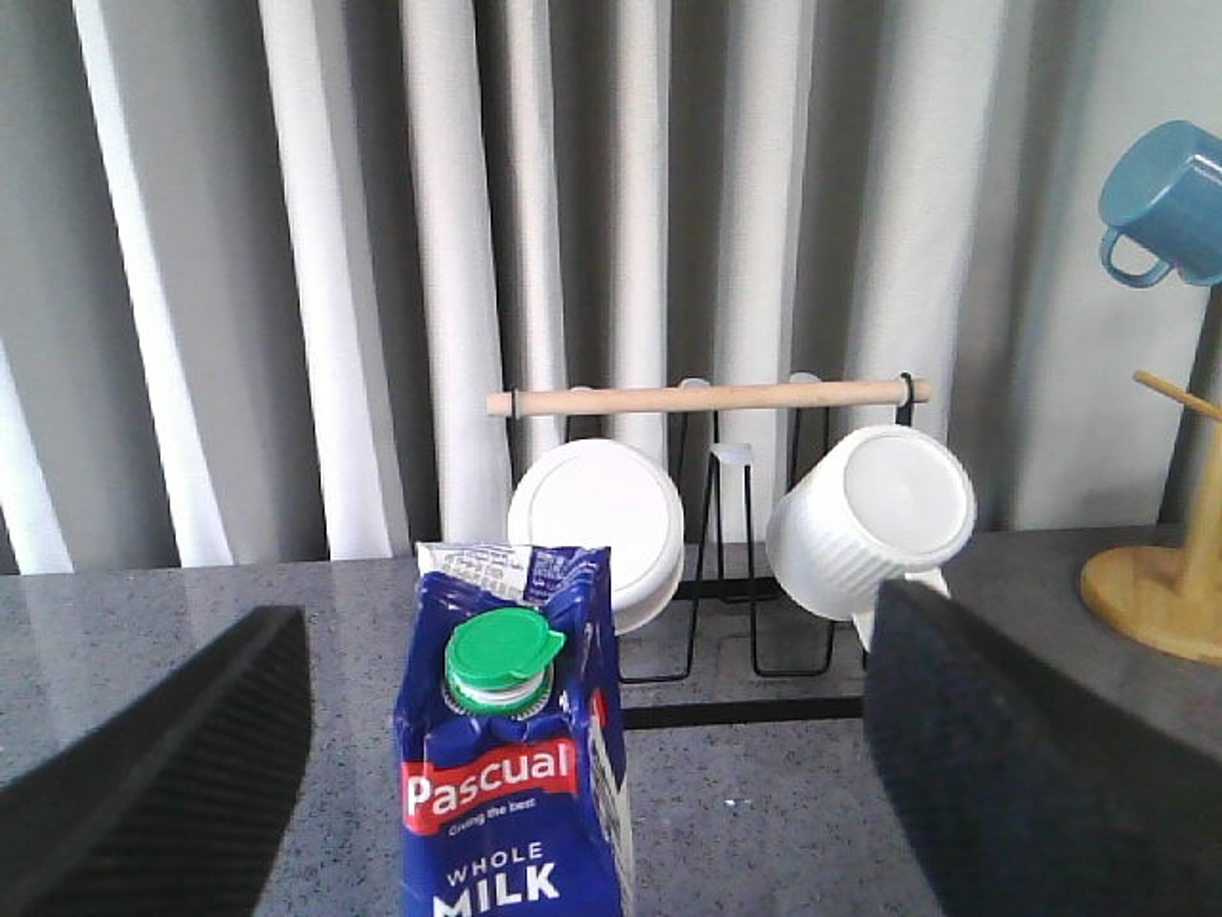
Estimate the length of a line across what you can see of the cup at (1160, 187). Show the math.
Real size: about 8.8 cm
Opposite edges: (1160, 125), (1160, 277)
Apparent size = 277 - 125 = 152 px
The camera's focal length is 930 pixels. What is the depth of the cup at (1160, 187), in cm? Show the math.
Depth = focal length * real size / apparent size = 930 * 8.8 / 152 = 53.8 cm
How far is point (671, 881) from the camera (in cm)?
43.0
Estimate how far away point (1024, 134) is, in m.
0.638
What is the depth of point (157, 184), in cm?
58.0
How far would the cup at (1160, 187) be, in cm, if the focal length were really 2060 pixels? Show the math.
Depth = focal length * real size / apparent size = 2060 * 8.8 / 152 = 119.3 cm
